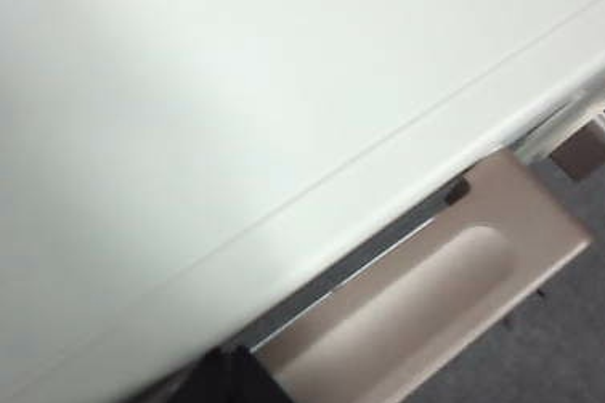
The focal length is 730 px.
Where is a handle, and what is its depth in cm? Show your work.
Location: (427, 305)
Opposite edges: (387, 254), (466, 347)
Size in pixels = √((466 - 387)² + (347 - 254)²) = 122 px
Physical size ≈ 2.2 cm
Distance = focal length × physical size / size in pixels = 730 × 2.2 / 122 = 13.2 cm
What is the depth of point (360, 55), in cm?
13.3
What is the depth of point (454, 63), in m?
0.134
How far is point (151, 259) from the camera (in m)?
0.114
